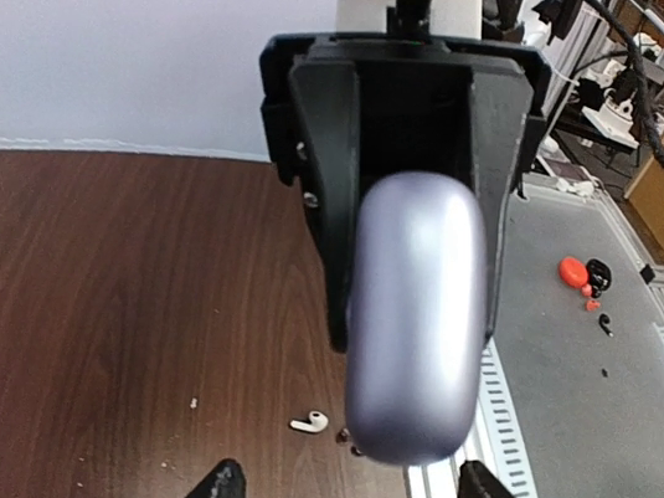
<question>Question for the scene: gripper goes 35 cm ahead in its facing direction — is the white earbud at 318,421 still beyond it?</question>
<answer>no</answer>
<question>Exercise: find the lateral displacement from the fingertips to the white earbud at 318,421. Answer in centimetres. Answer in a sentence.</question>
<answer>Laterally, the white earbud at 318,421 lies away from the gripper tips by 2.8 cm left.</answer>
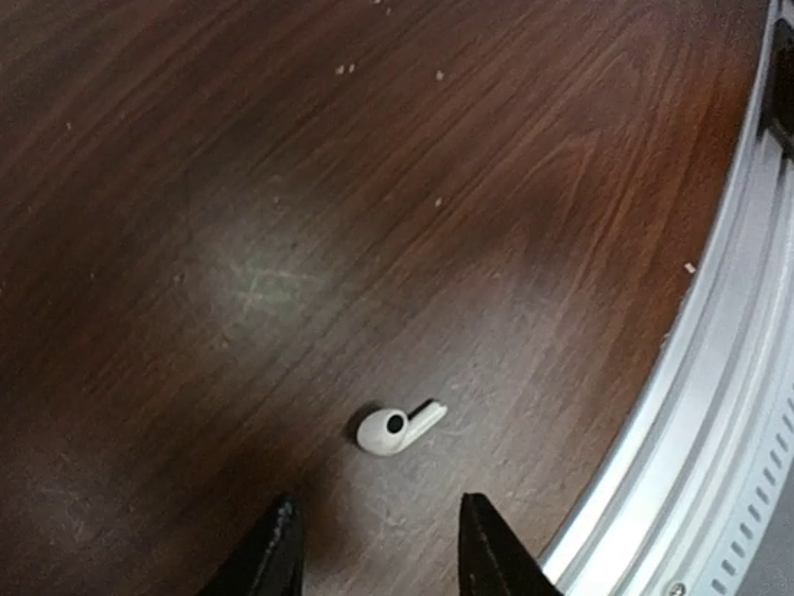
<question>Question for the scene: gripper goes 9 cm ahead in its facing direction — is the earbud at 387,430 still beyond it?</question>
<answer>no</answer>
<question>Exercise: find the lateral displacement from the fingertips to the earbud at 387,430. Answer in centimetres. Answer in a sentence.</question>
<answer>Laterally, the earbud at 387,430 lies away from the gripper tips by 0.2 cm right.</answer>
